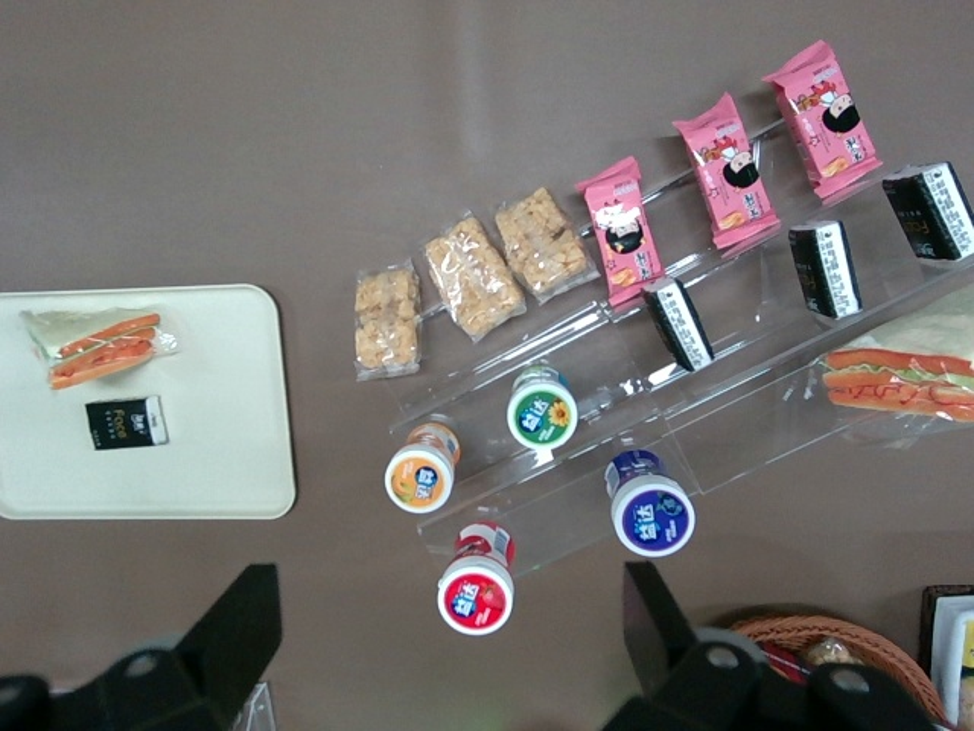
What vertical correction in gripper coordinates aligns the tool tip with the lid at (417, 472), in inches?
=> down 2.9
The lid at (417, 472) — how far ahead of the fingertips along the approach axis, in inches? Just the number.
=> 12.2
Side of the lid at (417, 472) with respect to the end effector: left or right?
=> left
